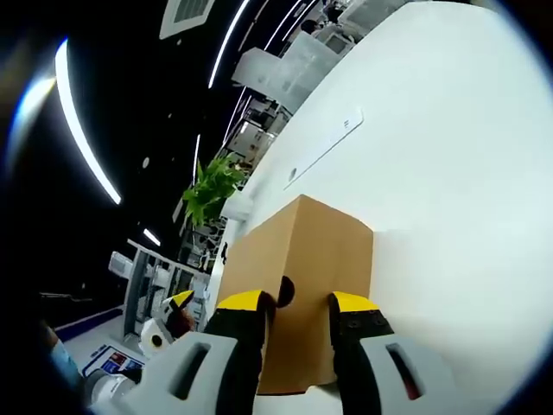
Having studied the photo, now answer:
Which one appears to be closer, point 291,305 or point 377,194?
point 291,305

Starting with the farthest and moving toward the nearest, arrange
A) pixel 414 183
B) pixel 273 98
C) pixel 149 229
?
pixel 273 98, pixel 149 229, pixel 414 183

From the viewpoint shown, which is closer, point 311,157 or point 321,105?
point 311,157

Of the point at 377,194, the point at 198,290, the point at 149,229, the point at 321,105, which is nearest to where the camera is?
the point at 377,194

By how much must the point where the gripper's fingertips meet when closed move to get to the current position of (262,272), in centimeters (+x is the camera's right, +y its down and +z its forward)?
(-3.2, -0.7, 0.7)

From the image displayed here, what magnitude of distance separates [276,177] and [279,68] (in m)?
4.523

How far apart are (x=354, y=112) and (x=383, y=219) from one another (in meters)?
0.243

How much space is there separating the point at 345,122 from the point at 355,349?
0.366 meters

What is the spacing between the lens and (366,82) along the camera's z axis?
295 millimetres

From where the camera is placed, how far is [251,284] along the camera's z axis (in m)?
0.143

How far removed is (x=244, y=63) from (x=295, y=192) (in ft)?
17.723

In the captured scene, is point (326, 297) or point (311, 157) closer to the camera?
point (326, 297)

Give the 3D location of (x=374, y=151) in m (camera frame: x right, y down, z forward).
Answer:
(0.115, -0.080, 0.215)

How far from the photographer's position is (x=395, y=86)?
205mm

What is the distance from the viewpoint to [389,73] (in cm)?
22.7

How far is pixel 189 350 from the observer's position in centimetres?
4.7

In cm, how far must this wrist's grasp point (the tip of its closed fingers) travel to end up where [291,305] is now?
2.9

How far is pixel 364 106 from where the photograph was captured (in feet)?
0.903

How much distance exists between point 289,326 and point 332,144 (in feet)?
1.076

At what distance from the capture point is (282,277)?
0.104 metres

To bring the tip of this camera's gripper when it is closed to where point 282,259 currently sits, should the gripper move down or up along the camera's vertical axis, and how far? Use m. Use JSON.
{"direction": "up", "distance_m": 0.024}

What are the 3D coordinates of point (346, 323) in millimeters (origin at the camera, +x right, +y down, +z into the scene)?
(28, 55, 73)

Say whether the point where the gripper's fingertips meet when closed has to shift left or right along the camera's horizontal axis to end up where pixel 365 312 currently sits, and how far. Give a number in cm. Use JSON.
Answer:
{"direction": "right", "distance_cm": 3.0}

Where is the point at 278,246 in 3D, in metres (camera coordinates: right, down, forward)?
(-0.007, 0.025, 0.126)

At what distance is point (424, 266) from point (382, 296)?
46mm

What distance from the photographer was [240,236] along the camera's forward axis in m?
0.829

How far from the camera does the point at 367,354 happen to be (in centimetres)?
4.9
